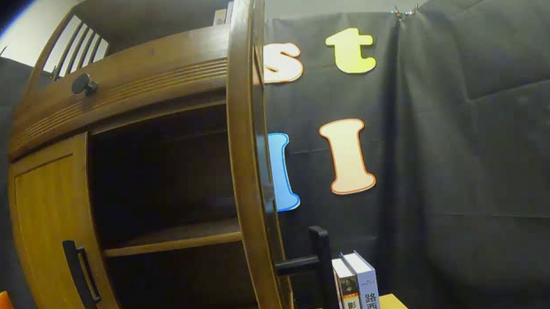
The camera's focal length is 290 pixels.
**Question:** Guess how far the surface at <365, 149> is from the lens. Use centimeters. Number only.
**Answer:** 111.4

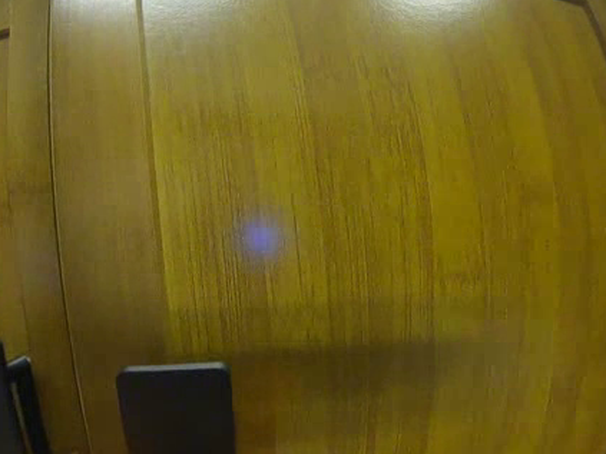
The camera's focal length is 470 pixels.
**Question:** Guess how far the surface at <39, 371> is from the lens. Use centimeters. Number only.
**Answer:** 13.7

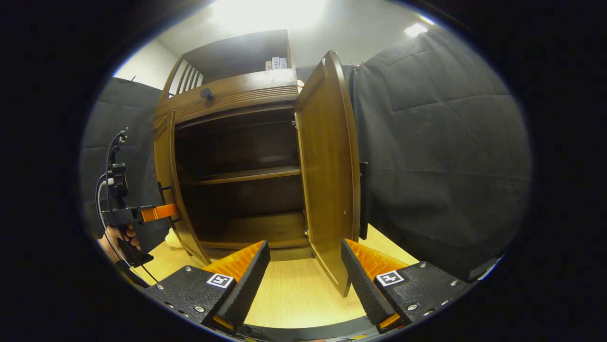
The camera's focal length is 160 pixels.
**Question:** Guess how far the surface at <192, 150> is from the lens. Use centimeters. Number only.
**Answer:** 59.5

